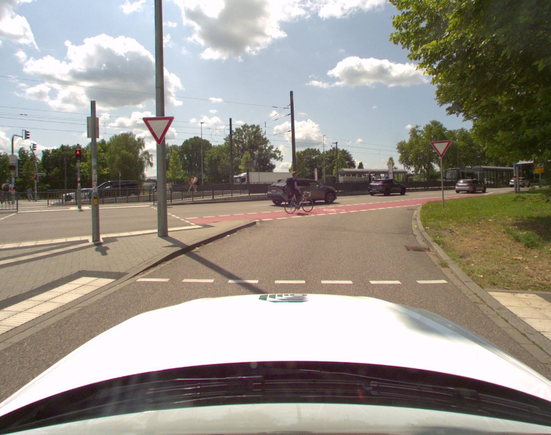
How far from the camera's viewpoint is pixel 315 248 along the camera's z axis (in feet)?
22.4

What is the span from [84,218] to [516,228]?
14727mm

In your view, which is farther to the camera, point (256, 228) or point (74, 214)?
point (74, 214)

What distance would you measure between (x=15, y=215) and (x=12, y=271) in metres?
11.4

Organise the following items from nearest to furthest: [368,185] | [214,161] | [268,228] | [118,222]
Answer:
[268,228] → [118,222] → [368,185] → [214,161]

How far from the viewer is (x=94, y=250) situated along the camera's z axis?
6777mm

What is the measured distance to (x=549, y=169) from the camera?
22.9 ft

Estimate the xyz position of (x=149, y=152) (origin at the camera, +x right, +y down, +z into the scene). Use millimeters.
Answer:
(-30756, -15667, 70644)

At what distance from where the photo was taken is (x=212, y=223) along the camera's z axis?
35.6 ft

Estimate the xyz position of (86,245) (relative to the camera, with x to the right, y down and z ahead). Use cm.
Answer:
(-448, 64, 718)

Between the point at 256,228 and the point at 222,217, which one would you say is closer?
the point at 256,228

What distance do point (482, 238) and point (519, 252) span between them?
4.24 ft

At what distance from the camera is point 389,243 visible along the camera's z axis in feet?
23.4

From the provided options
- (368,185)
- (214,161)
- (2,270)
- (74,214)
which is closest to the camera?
(2,270)

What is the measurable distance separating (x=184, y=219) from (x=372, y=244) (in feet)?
25.4

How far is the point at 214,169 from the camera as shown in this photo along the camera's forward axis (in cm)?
7636

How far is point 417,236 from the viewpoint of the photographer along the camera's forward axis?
26.8 feet

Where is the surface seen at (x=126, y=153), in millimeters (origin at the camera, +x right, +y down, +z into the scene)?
(-32887, -13973, 64227)

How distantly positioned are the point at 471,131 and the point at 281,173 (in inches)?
1726

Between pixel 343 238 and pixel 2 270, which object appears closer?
pixel 2 270

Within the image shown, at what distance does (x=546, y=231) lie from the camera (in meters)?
6.55

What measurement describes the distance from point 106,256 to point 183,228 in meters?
3.44

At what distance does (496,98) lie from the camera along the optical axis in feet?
31.2
